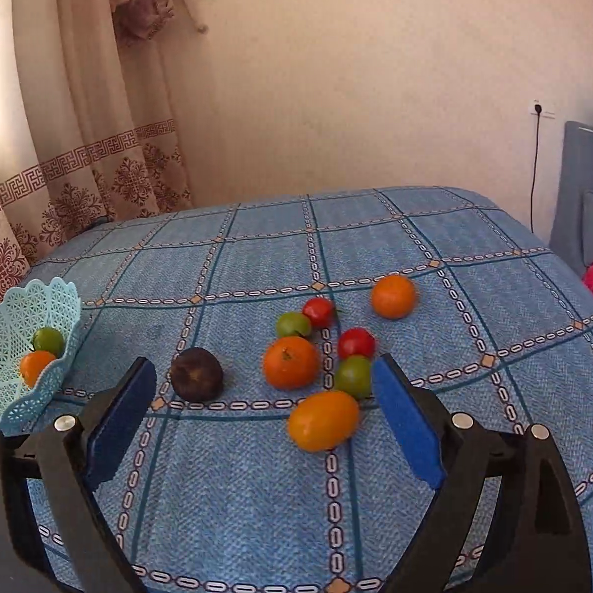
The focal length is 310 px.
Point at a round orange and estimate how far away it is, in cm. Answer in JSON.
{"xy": [292, 365], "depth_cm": 19.2}
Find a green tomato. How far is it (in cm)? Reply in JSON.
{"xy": [292, 323], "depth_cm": 23.0}
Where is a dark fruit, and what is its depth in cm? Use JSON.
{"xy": [196, 372], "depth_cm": 20.5}
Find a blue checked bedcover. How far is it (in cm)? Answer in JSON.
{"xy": [212, 500], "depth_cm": 14.3}
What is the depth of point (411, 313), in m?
0.24
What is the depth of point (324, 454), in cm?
16.0
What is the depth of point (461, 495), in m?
0.04
